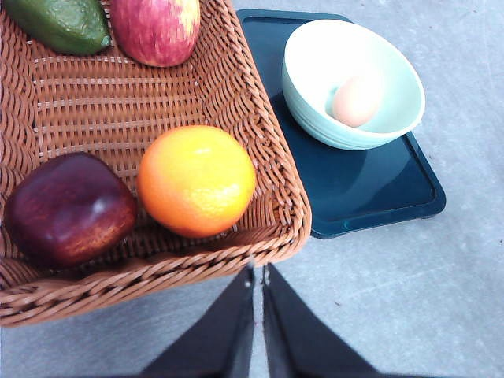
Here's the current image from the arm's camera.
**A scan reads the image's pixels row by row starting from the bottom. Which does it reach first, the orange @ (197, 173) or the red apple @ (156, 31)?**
the orange

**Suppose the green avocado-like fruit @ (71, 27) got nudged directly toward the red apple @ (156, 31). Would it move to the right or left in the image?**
right

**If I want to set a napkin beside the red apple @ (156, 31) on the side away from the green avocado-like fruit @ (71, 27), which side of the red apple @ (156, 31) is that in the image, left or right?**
right

